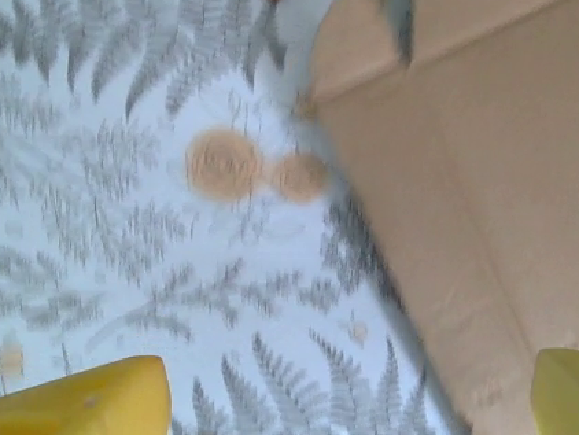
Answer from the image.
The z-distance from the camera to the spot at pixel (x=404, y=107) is 24.6 cm.
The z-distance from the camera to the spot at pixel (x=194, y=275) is 28.7 cm.
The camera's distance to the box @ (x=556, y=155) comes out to 24.8 cm.
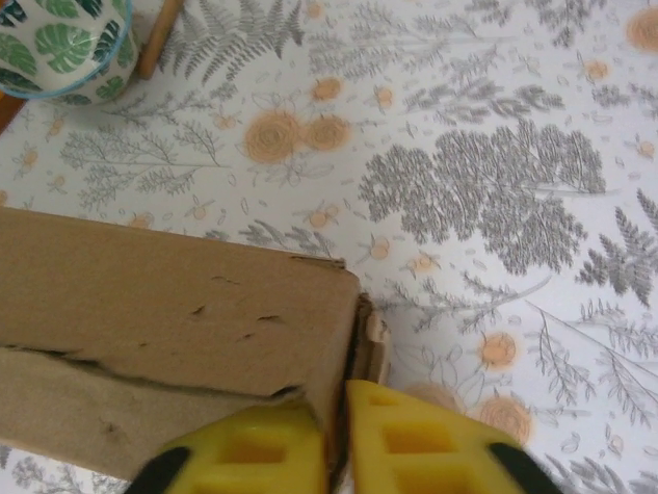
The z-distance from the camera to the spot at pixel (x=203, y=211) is 29.8 cm.
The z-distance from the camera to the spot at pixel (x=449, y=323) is 24.5 cm.
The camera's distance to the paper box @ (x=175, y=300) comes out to 9.6 cm.
